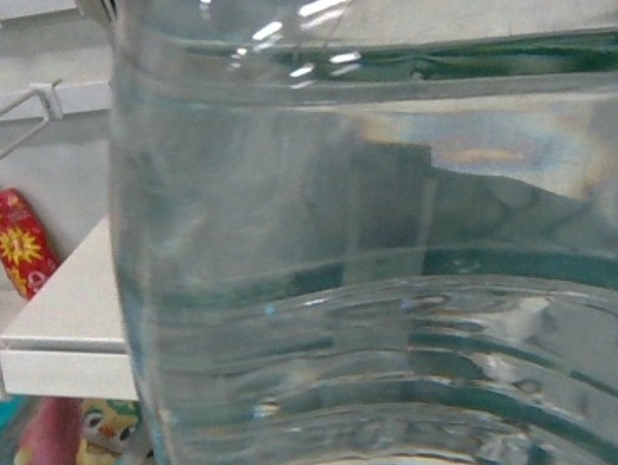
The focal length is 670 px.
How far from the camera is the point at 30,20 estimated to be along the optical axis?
0.68 meters

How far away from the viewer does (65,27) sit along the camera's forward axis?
67.7 cm

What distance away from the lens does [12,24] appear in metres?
0.69

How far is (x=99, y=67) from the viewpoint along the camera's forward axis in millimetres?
691

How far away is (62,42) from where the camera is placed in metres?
0.69

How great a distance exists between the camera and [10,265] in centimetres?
86.2

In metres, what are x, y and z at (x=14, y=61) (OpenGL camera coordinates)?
(-0.298, 0.173, -0.710)

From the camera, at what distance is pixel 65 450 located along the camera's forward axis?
602mm

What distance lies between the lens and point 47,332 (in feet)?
1.35

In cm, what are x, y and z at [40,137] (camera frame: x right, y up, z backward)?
(-29.4, 10.3, -76.6)

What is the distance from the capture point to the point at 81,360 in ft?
1.28

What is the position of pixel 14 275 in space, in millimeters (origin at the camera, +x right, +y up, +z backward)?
(-371, -56, -869)
